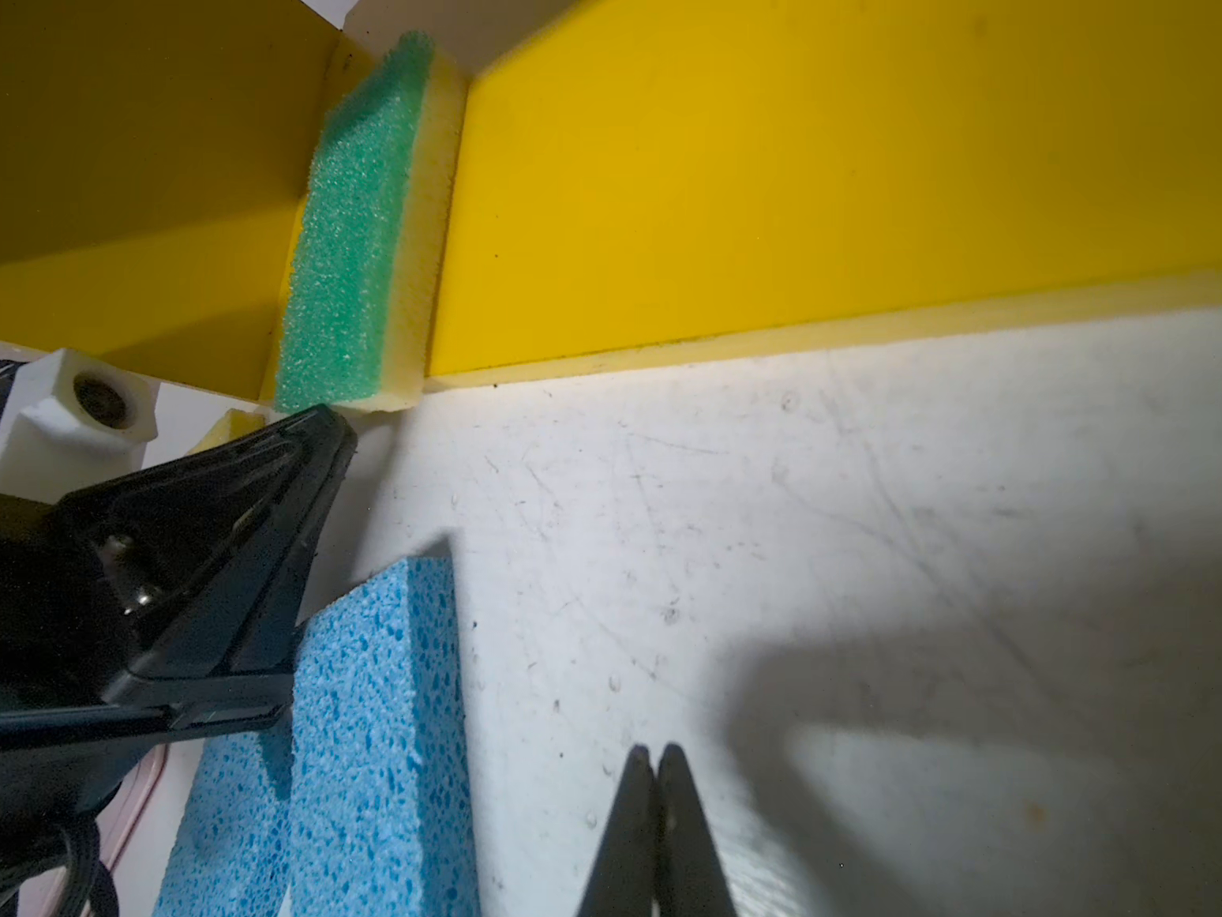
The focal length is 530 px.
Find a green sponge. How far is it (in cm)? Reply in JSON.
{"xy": [367, 258], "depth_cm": 17.2}
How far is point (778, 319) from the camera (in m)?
0.102
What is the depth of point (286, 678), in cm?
18.7
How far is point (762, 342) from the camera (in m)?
0.109
